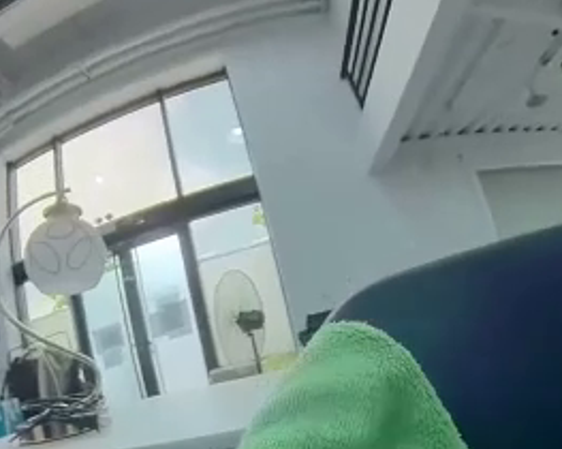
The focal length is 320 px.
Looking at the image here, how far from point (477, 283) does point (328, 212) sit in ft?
11.040

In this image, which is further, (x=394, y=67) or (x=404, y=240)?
(x=404, y=240)

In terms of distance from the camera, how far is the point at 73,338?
3.355 m

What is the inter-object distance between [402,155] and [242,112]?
1855mm

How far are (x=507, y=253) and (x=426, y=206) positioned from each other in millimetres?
3607

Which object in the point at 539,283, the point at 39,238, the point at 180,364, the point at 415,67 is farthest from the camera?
the point at 180,364

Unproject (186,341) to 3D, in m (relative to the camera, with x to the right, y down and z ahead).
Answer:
(-1.058, 1.251, 3.348)

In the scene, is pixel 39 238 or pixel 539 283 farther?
pixel 39 238

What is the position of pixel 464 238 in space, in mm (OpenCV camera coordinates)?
(1933, 44, 3311)

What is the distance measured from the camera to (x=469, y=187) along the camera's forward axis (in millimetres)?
3511

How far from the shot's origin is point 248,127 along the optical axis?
154.11 inches

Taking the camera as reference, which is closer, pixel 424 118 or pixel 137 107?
pixel 424 118

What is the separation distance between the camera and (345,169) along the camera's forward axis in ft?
11.889

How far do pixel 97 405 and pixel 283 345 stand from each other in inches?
119.92

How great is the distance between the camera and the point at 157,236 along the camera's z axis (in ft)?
12.346

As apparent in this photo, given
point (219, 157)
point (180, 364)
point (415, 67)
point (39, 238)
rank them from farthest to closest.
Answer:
point (219, 157)
point (180, 364)
point (415, 67)
point (39, 238)

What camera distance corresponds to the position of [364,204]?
348.0 centimetres

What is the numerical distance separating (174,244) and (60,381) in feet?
6.736

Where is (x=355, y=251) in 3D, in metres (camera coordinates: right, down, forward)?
(0.756, 0.248, 3.316)

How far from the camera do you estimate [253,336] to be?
7.731 ft

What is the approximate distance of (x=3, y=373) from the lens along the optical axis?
2954 mm

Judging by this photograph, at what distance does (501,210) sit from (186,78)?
413.5 centimetres

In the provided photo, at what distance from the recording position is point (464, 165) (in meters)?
3.599
